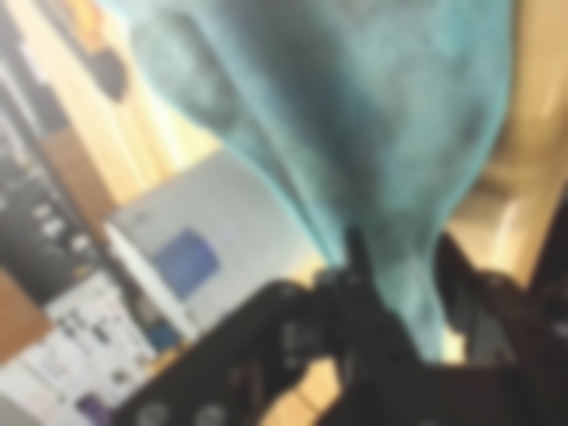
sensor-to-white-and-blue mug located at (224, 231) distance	17 cm
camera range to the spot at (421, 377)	8 cm
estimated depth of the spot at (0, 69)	217 cm
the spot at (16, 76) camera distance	223 cm
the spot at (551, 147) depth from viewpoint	12 cm
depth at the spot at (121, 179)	59 cm
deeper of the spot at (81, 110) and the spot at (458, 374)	the spot at (81, 110)
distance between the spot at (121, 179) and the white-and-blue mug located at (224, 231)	46 cm
